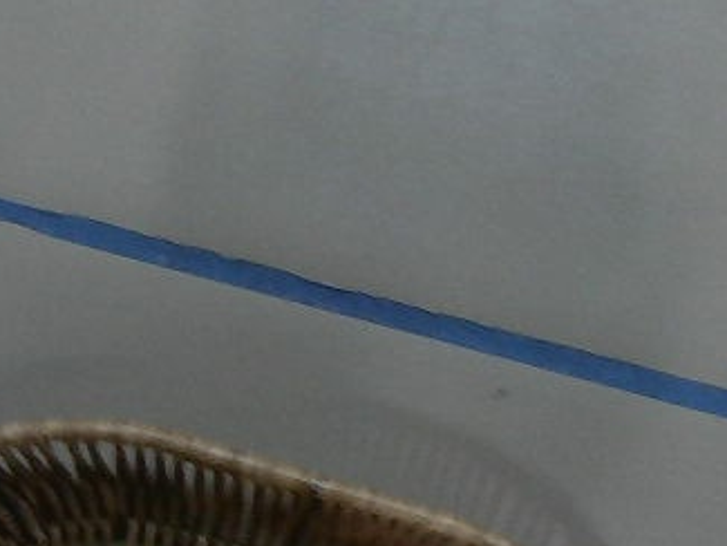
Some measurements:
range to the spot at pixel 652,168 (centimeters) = 37.8
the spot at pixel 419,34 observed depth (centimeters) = 38.1
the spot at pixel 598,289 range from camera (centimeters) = 37.3
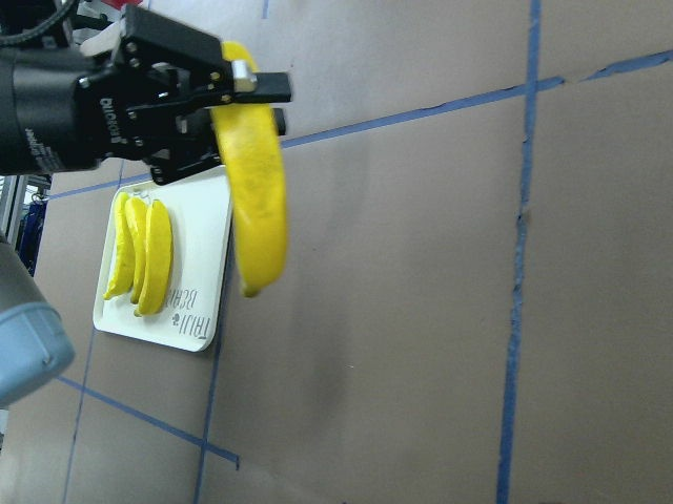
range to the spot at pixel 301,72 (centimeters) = 63.6
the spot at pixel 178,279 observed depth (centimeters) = 74.7
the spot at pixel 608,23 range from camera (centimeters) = 38.7
